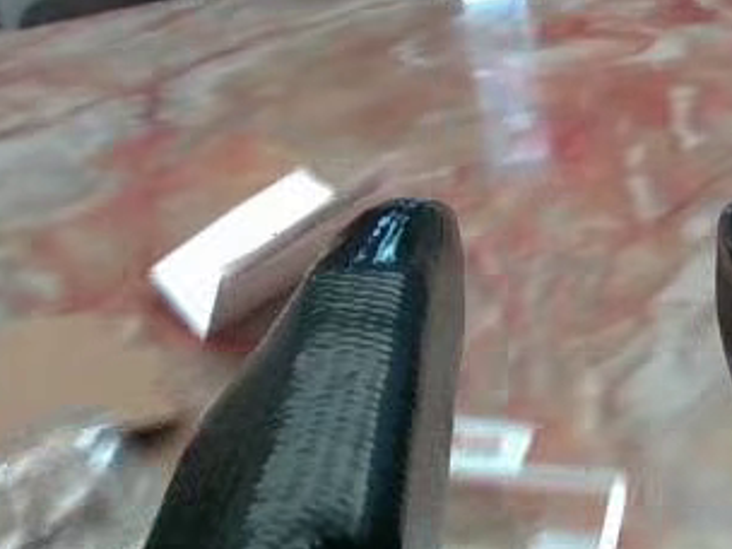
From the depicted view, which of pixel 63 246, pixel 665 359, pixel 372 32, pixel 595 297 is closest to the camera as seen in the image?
pixel 665 359

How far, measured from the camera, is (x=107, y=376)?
0.375 meters

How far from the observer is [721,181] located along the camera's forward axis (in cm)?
40.3

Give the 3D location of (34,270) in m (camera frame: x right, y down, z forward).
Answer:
(-0.154, -0.004, 0.491)

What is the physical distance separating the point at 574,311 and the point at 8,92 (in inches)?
23.69

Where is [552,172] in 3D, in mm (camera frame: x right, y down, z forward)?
(87, -48, 448)

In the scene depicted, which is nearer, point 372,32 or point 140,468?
point 140,468

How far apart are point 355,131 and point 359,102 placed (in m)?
0.045

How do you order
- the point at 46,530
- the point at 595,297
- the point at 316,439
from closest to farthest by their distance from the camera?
the point at 316,439 → the point at 46,530 → the point at 595,297

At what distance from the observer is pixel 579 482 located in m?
0.277

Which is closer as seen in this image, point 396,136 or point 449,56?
point 396,136

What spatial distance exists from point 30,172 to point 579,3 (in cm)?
37.9

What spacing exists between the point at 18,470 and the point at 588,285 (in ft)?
0.644

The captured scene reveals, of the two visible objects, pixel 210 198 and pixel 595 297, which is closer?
pixel 595 297

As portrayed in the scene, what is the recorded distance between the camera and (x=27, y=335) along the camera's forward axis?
41.9 centimetres

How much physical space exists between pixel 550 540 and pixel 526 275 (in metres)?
0.136

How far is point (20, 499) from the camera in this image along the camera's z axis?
0.274 m

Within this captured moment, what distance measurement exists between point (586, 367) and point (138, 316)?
0.645 feet

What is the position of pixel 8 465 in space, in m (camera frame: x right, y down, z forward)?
(-0.092, 0.049, 0.278)

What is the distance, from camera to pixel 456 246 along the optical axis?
3.76 inches

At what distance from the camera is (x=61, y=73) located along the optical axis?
824mm

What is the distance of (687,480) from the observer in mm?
268

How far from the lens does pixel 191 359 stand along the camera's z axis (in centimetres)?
38.5
